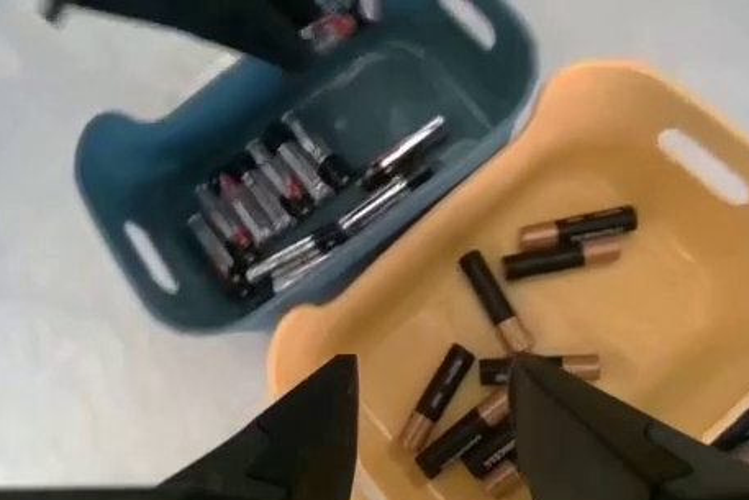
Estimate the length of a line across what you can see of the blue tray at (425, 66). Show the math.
Actual size ~ 15.2 cm
Edge pixels: (111, 250), (536, 81)
Size in the image = sqrt((536 - 111)**2 + (250 - 81)**2) = 457 px
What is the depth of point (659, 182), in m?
0.19
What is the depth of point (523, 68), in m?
0.17
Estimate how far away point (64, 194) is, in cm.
26.4
